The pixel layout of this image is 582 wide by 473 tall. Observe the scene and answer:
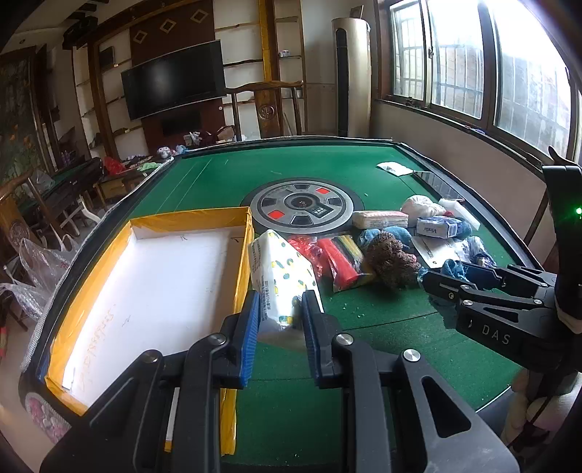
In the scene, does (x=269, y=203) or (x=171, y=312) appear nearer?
(x=171, y=312)

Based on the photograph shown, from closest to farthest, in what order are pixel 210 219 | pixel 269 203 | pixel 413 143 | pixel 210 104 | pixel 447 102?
pixel 210 219 < pixel 269 203 < pixel 447 102 < pixel 413 143 < pixel 210 104

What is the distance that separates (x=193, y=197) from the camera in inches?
18.19

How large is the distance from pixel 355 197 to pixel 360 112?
190.3cm

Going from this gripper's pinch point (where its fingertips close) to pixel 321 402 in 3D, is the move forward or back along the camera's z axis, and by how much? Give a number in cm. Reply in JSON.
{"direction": "forward", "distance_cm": 2.2}

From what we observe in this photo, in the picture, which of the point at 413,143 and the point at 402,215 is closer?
the point at 402,215

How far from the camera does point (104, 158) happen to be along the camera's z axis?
2.08 m

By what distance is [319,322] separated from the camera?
0.298 ft

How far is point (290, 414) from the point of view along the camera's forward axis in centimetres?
14.6

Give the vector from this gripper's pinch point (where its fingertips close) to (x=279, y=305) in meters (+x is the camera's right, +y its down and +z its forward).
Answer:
(0.000, -0.001, -0.020)

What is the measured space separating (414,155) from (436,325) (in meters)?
0.63

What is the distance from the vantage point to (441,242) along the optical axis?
0.26 metres

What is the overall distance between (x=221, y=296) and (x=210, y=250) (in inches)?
3.44

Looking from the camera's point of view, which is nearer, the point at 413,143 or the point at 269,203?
the point at 269,203

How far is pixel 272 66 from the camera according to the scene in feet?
5.90

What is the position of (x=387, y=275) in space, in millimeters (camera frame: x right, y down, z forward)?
(122, 41, 231)

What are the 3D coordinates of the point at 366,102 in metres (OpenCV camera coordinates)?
(0.830, -1.314, 1.743)

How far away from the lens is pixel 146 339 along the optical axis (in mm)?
201

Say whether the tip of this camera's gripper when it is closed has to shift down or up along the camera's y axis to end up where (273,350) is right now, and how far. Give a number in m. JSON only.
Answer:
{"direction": "down", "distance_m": 0.072}

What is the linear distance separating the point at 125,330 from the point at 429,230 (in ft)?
1.34

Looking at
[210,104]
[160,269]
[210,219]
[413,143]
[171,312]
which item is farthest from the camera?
[210,104]

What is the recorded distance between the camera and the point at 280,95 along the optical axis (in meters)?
1.99

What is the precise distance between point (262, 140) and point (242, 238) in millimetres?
555

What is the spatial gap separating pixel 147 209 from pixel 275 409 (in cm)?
47.2

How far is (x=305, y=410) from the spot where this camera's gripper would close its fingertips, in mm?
114

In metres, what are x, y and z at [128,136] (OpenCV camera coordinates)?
(-1.921, -1.306, 2.148)

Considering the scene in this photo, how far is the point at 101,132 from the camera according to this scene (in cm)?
196.9
